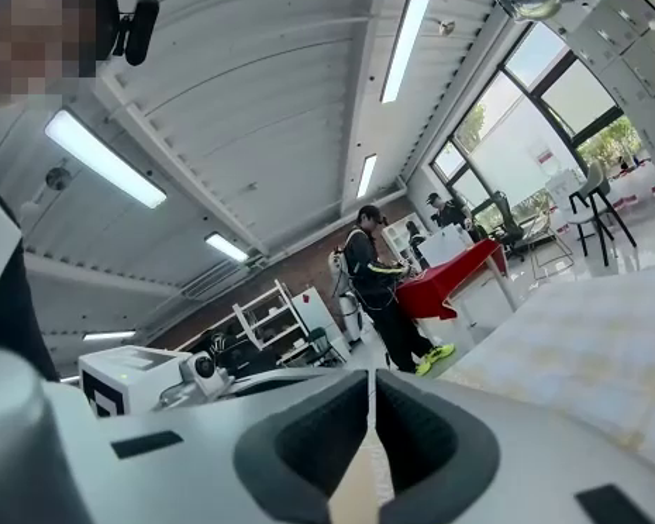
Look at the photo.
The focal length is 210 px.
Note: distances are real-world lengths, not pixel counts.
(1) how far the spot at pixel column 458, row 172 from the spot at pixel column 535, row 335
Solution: It's about 14.7 ft.
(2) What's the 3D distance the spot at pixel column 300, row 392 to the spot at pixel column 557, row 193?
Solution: Around 10.4 ft.
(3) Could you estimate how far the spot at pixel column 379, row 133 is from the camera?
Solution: Roughly 10.0 ft from the viewpoint.
